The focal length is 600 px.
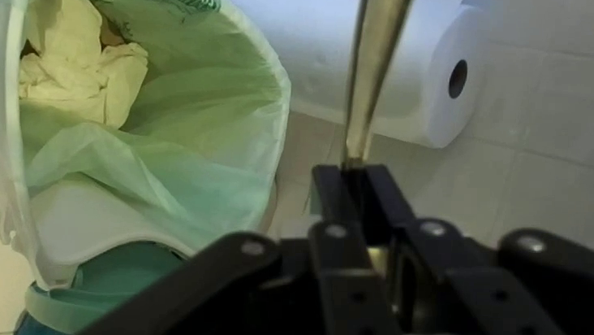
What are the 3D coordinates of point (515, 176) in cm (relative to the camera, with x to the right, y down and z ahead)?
(25.2, 0.9, 71.7)

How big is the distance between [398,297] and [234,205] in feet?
1.226

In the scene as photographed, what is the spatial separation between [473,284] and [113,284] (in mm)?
312

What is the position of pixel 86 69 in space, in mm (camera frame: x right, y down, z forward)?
(-195, -90, 533)

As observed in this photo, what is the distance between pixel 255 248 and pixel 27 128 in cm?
43.4

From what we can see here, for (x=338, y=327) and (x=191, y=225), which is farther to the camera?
(x=191, y=225)

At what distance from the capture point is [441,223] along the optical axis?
5.28 inches

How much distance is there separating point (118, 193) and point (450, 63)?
385 mm

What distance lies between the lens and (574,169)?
68.6 centimetres

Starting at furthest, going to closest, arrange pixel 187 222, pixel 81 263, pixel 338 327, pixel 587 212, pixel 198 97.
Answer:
pixel 587 212
pixel 198 97
pixel 187 222
pixel 81 263
pixel 338 327

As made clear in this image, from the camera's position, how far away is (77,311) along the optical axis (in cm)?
23.6

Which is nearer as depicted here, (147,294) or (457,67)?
(147,294)

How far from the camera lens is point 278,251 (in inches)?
4.82

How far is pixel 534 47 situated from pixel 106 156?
0.517m

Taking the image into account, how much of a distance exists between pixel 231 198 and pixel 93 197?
129 mm

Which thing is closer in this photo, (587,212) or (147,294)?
(147,294)

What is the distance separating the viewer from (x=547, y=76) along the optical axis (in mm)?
704

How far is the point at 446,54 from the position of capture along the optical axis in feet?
2.065

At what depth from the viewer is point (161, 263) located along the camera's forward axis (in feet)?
1.395

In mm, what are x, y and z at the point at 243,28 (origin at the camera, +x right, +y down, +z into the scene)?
(-41, -105, 445)

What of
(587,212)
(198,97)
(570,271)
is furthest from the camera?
(587,212)

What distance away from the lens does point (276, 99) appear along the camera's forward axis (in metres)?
0.515

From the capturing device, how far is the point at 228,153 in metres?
0.525
